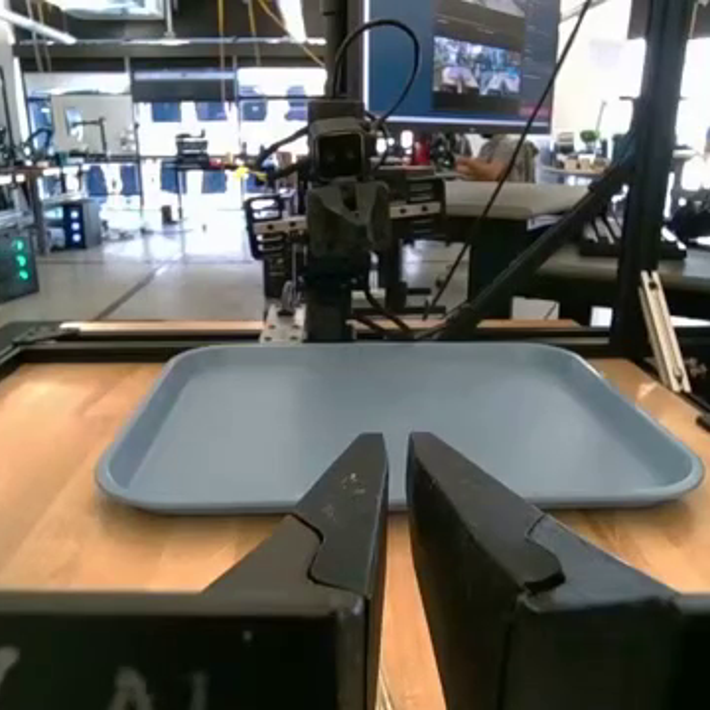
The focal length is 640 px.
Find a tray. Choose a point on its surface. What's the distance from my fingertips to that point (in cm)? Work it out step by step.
Where the fingertips would meet: pixel (400, 473), depth ≈ 11.0 cm
Tray: pixel (253, 413), depth ≈ 60.3 cm
Forward = object depth − fingertip depth = 60.3 − 11.0 = 49.3 cm
Right of the fingertips ≈ -9.2 cm
Down from the fingertips ≈ 2.9 cm
Total distance = √(forward² + right² + down²) = √(49.3² + (-9.2)² + 2.9²) = 50.2 cm
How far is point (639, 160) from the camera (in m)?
0.701
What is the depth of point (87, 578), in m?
0.387
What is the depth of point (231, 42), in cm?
512.0
